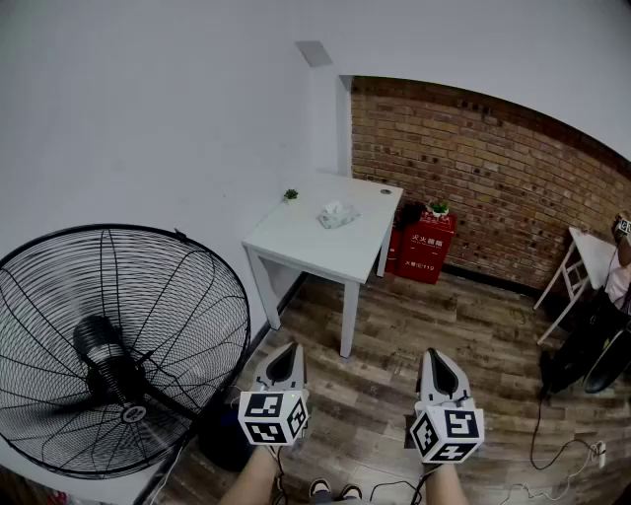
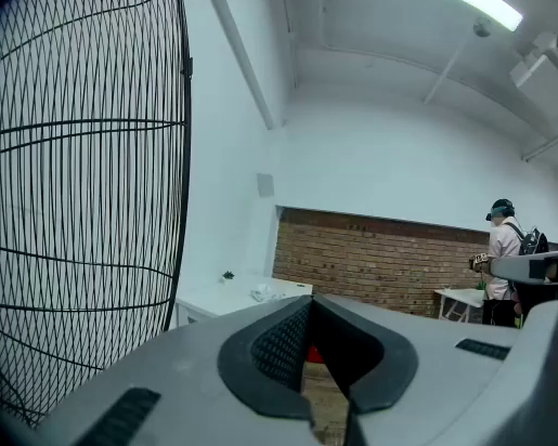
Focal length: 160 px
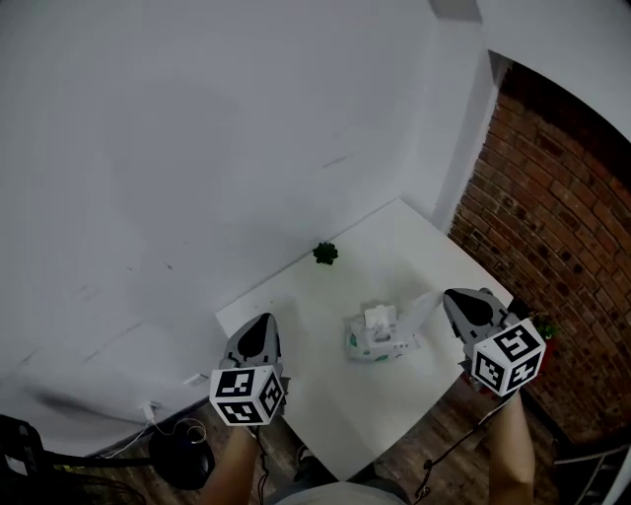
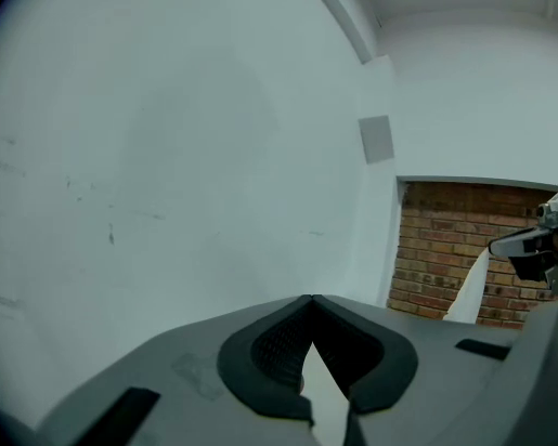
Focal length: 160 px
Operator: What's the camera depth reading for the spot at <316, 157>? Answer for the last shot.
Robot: 43.5 centimetres or so.
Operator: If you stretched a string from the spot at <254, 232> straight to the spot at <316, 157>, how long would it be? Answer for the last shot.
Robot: Approximately 28.0 centimetres.
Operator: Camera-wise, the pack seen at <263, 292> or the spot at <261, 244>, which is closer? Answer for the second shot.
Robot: The pack seen at <263, 292> is nearer the lens.
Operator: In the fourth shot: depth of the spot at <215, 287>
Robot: Its depth is about 27.5 centimetres.
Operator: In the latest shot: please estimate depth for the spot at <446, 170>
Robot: Estimated at 46.7 centimetres.
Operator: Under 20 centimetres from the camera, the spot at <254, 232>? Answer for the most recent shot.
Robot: no
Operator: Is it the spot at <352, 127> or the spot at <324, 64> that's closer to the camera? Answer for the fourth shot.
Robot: The spot at <324, 64> is nearer the lens.
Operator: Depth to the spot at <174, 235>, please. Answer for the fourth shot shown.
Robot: That's 22.6 centimetres.
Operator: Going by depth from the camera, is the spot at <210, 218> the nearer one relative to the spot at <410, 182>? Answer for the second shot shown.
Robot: yes
